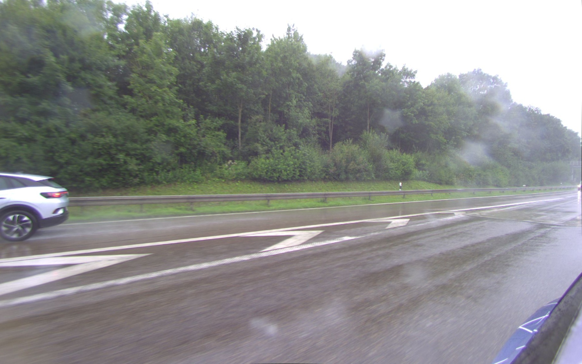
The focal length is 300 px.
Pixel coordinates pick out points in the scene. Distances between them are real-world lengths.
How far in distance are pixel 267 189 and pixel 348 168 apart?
8360 mm

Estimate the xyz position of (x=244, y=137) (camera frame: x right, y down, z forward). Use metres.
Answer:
(-3.39, -3.10, 23.72)

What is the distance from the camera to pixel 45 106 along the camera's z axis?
44.7 feet

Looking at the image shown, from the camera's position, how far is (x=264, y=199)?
15.3 metres

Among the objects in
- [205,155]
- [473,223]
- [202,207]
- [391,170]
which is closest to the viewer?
[473,223]

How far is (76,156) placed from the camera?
14324mm

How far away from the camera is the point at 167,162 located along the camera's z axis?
17.8m

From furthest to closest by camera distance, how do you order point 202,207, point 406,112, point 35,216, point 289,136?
point 406,112 > point 289,136 > point 202,207 > point 35,216

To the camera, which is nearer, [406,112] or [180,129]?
[180,129]

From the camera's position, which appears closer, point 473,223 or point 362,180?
point 473,223

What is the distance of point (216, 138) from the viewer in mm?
20609

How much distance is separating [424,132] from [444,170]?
6266 millimetres

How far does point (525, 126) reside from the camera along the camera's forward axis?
76.7 m

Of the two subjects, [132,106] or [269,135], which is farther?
[269,135]

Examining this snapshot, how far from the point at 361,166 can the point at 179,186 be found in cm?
1497

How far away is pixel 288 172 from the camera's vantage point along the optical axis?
21.5m

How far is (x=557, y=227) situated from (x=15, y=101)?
21.5 m

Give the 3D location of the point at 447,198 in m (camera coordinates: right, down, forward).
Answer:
(12.58, 1.54, 23.64)

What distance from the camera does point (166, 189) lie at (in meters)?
17.0

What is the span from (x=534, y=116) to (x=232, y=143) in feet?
283

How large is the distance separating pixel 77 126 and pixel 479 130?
187 feet

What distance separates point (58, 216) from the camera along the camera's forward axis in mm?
7561

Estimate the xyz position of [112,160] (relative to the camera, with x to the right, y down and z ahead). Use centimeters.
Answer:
(-942, -95, 1618)
